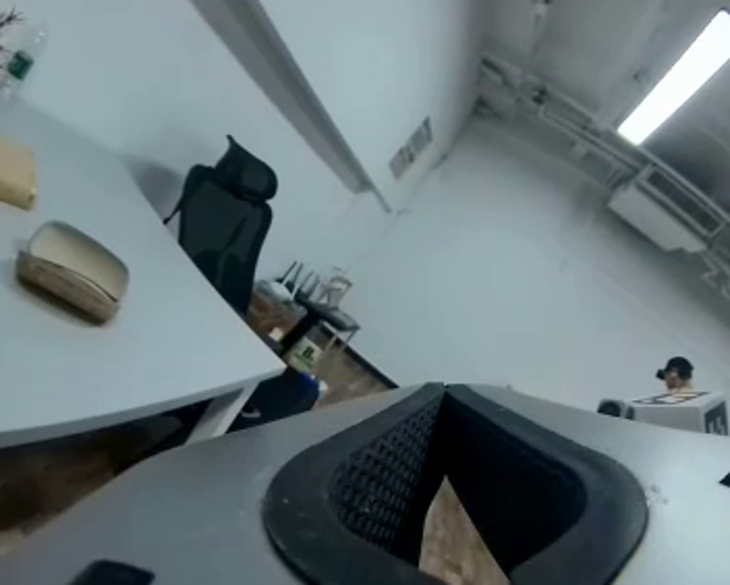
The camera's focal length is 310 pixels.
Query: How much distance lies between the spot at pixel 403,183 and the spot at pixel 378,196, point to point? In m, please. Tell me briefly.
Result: Roughly 0.32 metres in a straight line.
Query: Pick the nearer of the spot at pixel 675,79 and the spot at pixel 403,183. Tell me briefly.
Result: The spot at pixel 675,79 sits closer.
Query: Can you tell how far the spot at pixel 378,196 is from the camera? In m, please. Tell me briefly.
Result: I'd say 2.67 metres.
